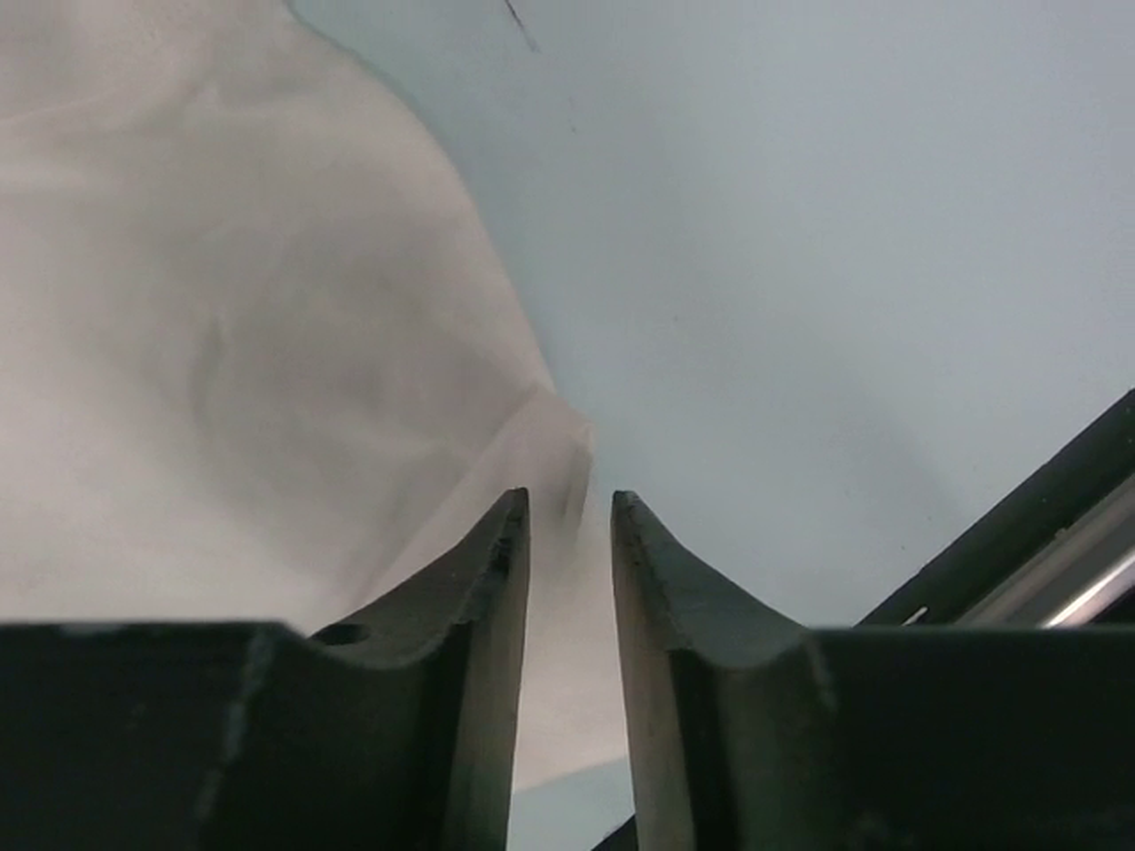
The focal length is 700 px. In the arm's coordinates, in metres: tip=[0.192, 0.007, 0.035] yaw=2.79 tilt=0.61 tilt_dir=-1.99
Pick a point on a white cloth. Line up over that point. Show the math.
White cloth: at (273, 373)
Going straight down, the gripper lands at: (566, 474)
Offset right in the picture ~ -0.067 m
Offset up in the picture ~ 0.028 m
Picture right, in the arm's axes = (cos(yaw), sin(yaw)) = (cos(2.79), sin(2.79)) = (-0.939, 0.344)
Picture up, in the arm's axes = (-sin(yaw), cos(yaw)) = (-0.344, -0.939)
Move = offset right * picture right + offset up * picture up = -0.067 * (-0.939, 0.344) + 0.028 * (-0.344, -0.939) = (0.053, -0.049) m
Target = tip + move = (0.192, 0.007) + (0.053, -0.049) = (0.245, -0.042) m
Length of the move = sqrt(0.053**2 + (-0.049)**2) = 0.072 m
Lined up before the move (within 0.02 m)? 0.072 >= 0.02, so no
